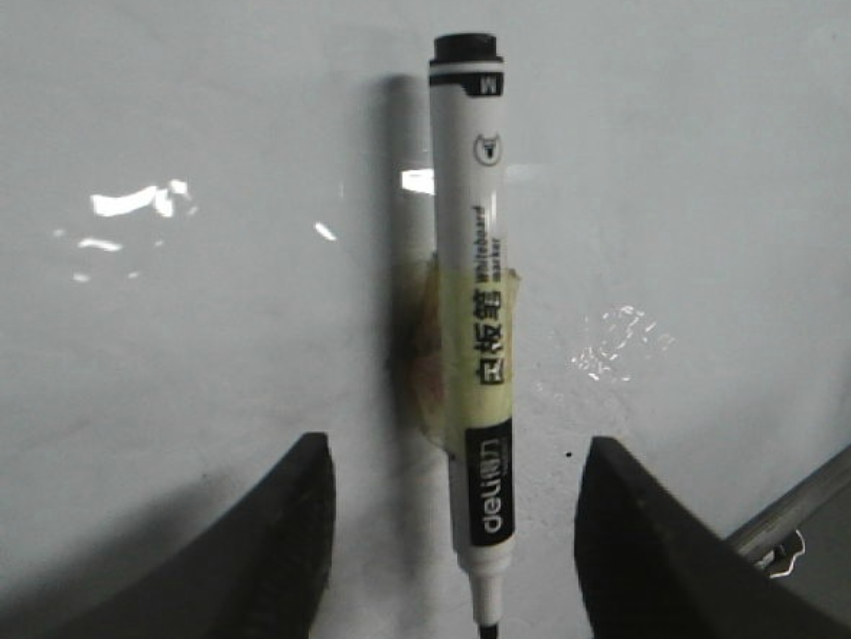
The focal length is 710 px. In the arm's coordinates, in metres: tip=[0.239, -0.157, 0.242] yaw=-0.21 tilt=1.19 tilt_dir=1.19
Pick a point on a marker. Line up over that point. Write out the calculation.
Marker: pixel (478, 357)
Spot straight below the gripper: (330, 628)
Error right in the picture ≈ 0.007 m
Error up in the picture ≈ 0.036 m
Picture right, in the arm's axes = (cos(yaw), sin(yaw)) = (cos(-0.21), sin(-0.21)) = (0.978, -0.208)
Picture up, in the arm's axes = (-sin(yaw), cos(yaw)) = (0.208, 0.978)
Move = error right * picture right + error up * picture up = 0.007 * (0.978, -0.208) + 0.036 * (0.208, 0.978) = (0.014, 0.034) m
New position = tip + move = (0.239, -0.157) + (0.014, 0.034) = (0.253, -0.123) m
Distance to move = sqrt(0.014^2 + 0.034^2) = 0.037 m
Lined up to begin with (within 0.02 m)? 0.037 >= 0.02, so no
